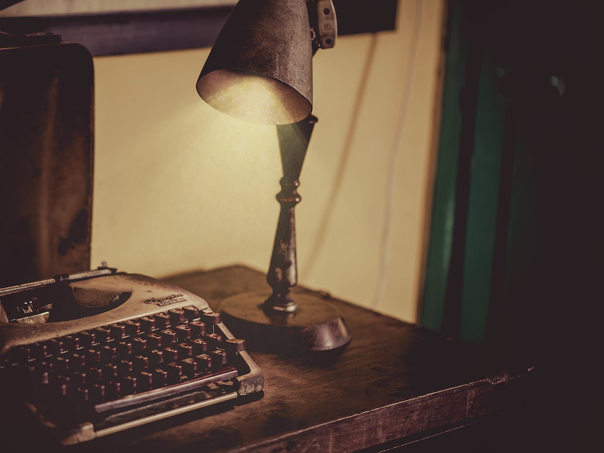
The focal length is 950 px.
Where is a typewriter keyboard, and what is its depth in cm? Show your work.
Position in the image: (125, 362)
Edge pixels: (6, 374), (243, 343)
Span in the image = √((243 − 6)² + (374 − 343)²) = 239 px
Actual span ≈ 23.2 cm
Distance = focal length × actual span / span in the image = 950 × 23.2 / 239 = 92.2 cm
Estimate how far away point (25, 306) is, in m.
1.064
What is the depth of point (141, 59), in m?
1.327
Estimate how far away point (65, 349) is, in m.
0.917
